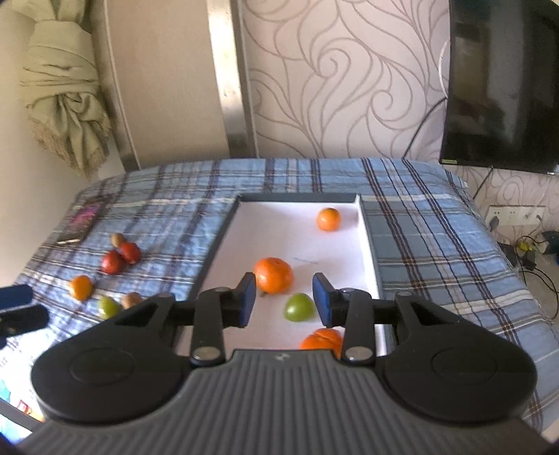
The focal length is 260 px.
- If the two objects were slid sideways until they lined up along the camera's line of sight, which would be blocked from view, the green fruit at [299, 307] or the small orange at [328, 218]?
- The small orange
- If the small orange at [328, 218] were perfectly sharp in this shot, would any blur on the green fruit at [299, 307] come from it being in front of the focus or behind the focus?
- In front of the focus
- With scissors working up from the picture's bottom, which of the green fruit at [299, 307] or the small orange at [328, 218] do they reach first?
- The green fruit
